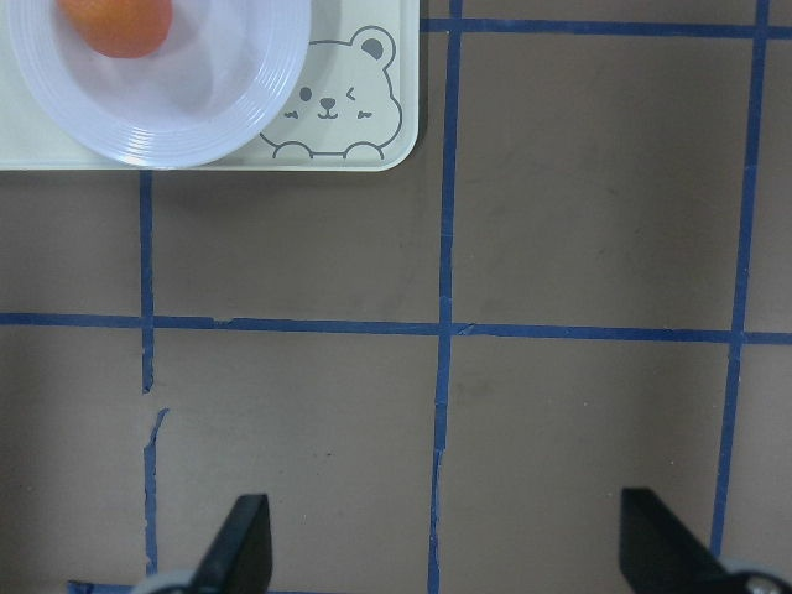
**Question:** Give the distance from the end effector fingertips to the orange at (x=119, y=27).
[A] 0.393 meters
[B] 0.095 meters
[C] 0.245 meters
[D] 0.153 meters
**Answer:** A

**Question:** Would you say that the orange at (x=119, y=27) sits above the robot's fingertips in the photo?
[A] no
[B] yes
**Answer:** B

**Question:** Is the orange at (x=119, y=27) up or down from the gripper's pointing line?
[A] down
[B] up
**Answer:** B

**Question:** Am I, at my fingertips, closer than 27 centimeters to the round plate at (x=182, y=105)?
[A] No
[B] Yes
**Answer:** A

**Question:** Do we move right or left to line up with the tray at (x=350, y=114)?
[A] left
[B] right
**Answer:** A

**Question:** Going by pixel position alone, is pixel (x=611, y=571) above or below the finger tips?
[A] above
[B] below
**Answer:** B

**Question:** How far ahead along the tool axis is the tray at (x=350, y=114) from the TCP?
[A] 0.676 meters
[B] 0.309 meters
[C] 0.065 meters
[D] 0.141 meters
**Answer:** B

